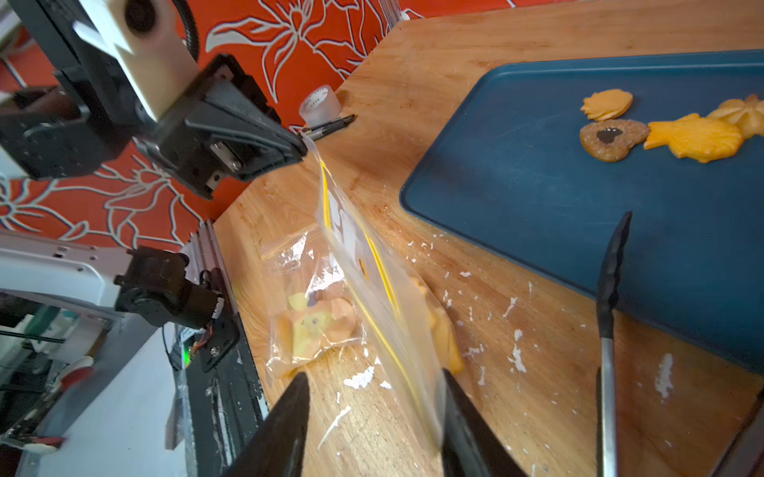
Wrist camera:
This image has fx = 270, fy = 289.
<question>If you covered the half of the photo that does show the fish cookie at x=609, y=138, which half would stay visible, left or right?
A) right B) left</question>
<answer>B</answer>
<question>Which direction of camera yaw, right or left, would bring the fish cookie at x=609, y=138 closer to the middle of the image?
A) left B) right</question>
<answer>B</answer>
<question>For someone behind the camera facing the same way, is the dark blue tray at x=507, y=183 on their right-hand side?
A) no B) yes</question>
<answer>B</answer>
